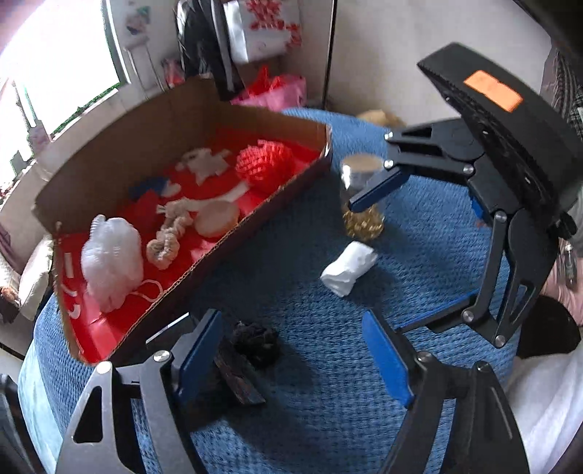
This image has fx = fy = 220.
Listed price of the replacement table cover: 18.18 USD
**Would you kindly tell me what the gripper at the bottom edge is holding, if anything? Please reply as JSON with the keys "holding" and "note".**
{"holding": null, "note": "The jaws are open and nothing is clearly gripped; a small dark rounded object lies close to the left jaw."}

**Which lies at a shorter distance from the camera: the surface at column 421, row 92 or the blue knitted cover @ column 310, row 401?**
the blue knitted cover @ column 310, row 401

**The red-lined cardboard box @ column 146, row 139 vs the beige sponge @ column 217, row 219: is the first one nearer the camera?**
no

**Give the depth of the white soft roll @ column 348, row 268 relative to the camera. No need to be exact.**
around 18 cm

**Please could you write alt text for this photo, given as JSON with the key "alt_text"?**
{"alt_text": "View past an open black gripper of a blue-covered surface with a red-lined box of small items, a metallic cylinder, a small white object and a black robot arm."}

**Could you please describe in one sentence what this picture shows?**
A robot's black gripper reaches over a blue textured cloth, with a red-lined cardboard box of assorted small items on the left and a black robot arm on the right.

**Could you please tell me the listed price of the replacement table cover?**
The listed price is 18.18 USD.

